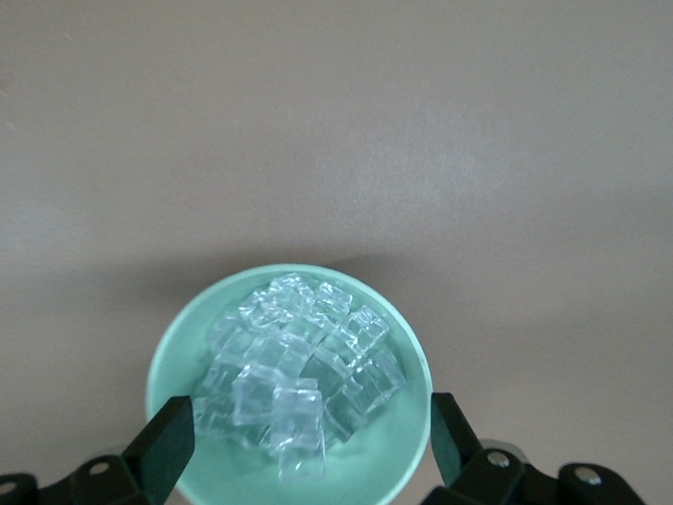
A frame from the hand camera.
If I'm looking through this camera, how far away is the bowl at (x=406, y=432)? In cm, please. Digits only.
20.1

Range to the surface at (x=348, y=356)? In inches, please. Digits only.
8.5

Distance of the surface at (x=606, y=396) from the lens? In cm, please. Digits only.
24.7

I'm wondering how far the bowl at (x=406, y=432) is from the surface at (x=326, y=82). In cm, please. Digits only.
19.4

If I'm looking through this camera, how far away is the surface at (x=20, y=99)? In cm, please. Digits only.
23.1

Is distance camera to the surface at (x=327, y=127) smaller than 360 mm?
Yes

